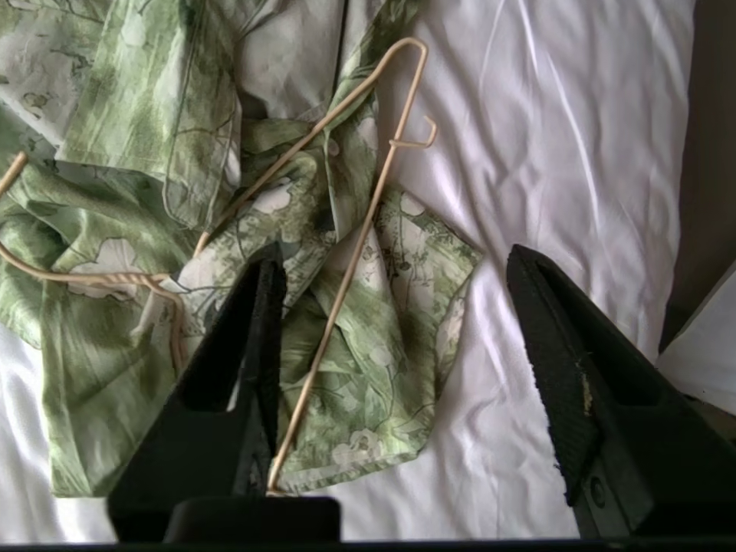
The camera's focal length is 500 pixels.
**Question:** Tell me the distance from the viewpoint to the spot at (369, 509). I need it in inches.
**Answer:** Roughly 16.3 in.

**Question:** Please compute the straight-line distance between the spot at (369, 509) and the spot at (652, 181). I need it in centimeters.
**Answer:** approx 38.5 cm

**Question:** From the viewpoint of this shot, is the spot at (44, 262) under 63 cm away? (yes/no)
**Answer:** yes

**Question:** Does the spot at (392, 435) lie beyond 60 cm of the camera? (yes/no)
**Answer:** no

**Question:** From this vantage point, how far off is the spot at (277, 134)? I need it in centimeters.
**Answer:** About 30.0 cm from the camera.

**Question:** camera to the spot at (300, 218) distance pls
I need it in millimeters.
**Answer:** It's 306 mm away.

